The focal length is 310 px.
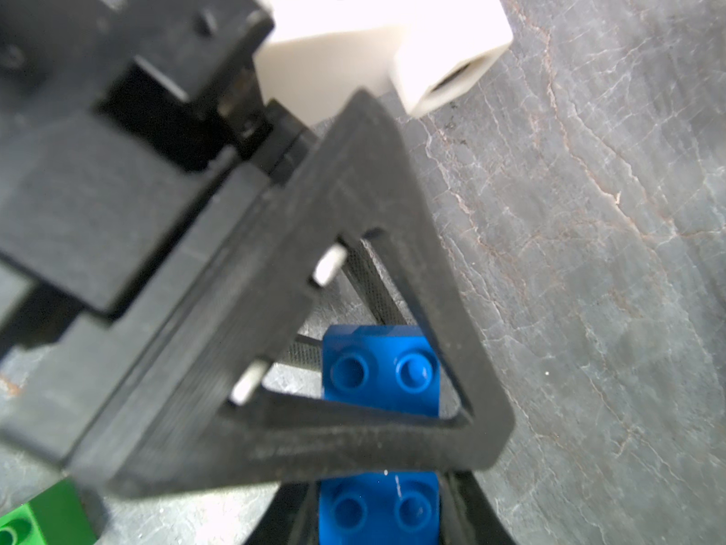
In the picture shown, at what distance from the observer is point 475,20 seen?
8.5 centimetres

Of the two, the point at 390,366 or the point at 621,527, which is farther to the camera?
the point at 621,527

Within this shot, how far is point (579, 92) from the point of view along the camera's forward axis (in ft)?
0.591

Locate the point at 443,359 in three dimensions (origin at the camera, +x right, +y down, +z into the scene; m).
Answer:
(0.018, 0.018, 0.067)

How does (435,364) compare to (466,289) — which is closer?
(435,364)

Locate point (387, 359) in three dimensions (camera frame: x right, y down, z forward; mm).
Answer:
(6, 21, 78)

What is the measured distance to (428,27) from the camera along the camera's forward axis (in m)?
0.083

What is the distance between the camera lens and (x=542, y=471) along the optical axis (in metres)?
0.162

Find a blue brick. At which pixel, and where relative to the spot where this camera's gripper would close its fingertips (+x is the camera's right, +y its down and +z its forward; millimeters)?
[375, 504], offset (-2, 5, -17)

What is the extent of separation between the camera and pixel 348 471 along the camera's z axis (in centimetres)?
6.0

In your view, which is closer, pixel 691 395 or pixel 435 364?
pixel 435 364

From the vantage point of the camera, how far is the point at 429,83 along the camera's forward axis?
0.094m

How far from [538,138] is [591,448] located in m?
0.168

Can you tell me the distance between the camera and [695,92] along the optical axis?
0.184m

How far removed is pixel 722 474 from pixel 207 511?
0.284 m

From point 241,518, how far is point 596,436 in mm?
192

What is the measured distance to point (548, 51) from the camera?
0.594ft

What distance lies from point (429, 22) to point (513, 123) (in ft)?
0.394
